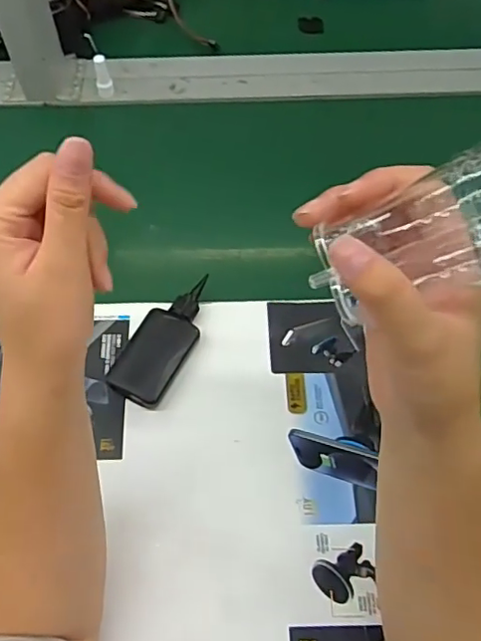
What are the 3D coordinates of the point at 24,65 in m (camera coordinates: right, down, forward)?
(-0.255, -0.300, 0.666)

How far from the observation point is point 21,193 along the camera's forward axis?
25.2 centimetres

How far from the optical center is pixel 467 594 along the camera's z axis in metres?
0.306

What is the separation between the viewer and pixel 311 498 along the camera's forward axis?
0.471 m

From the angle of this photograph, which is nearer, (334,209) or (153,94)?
(334,209)

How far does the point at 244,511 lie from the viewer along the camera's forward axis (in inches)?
18.61

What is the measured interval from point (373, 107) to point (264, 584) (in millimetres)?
526

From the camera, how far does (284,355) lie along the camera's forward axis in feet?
1.778

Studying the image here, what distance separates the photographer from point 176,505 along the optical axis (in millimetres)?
480

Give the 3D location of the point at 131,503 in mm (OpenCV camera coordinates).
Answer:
(-96, 161, 479)

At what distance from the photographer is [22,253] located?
250 mm

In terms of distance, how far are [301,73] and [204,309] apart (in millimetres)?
389

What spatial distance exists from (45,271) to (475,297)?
0.623 ft

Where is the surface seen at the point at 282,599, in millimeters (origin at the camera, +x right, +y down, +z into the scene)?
(34, 224, 436)

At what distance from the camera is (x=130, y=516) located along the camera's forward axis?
475mm

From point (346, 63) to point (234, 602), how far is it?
26.27 inches

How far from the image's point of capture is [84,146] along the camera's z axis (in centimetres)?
24.1

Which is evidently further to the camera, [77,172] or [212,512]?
[212,512]

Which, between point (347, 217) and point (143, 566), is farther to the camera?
point (143, 566)

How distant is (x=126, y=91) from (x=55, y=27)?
112 mm

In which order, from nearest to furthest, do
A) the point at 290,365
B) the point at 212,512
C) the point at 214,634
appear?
1. the point at 214,634
2. the point at 212,512
3. the point at 290,365

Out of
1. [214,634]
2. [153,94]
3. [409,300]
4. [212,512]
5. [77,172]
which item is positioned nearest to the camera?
[409,300]

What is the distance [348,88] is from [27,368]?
2.019ft
